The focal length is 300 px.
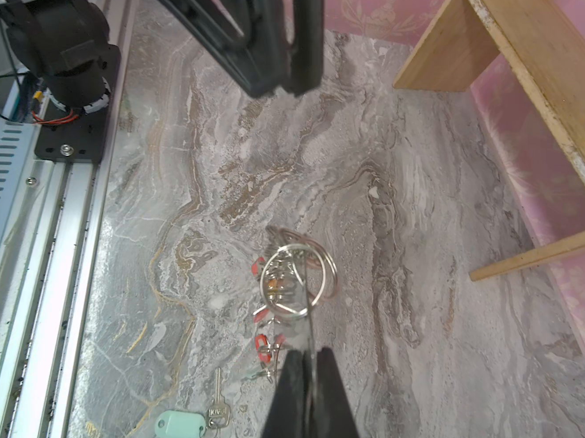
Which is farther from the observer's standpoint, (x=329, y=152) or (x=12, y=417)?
(x=329, y=152)

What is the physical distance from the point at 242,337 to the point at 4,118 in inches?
15.48

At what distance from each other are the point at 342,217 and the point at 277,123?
186 mm

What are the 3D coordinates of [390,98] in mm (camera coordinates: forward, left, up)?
(591, -205, 235)

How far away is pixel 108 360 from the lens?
33.2 centimetres

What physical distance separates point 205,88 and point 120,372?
0.388 m

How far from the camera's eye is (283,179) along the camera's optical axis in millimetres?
461

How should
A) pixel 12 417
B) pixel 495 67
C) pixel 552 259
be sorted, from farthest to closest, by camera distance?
pixel 495 67, pixel 552 259, pixel 12 417

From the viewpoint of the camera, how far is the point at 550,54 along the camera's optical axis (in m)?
0.384

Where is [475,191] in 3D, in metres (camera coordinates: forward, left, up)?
(0.551, -0.353, 0.050)

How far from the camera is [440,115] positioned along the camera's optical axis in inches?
24.03

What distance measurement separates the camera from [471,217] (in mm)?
523

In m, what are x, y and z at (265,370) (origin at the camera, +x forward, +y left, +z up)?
(0.355, 0.030, -0.161)

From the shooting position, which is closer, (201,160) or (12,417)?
(12,417)

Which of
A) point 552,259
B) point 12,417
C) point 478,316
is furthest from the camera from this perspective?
point 478,316

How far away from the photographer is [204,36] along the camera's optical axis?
0.084 metres

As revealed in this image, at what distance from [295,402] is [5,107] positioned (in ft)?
1.730

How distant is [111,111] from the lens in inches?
17.07

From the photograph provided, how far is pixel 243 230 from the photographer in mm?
416

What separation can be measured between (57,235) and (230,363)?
0.796ft

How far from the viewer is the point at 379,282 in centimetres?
43.4

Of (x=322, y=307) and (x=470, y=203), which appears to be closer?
(x=322, y=307)

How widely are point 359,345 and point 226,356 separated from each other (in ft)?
0.549
